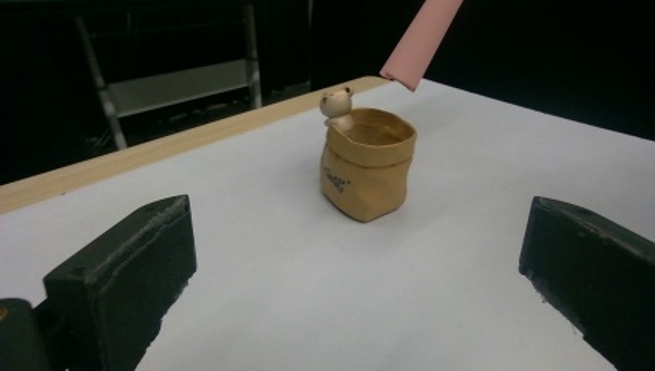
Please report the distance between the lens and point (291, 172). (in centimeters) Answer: 36.4
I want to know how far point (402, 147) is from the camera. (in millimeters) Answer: 262
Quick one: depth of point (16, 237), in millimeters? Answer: 269
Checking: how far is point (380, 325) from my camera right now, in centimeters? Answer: 21.9
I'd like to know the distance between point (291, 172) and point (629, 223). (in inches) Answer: 13.1
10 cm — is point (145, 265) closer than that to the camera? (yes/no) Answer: Yes.
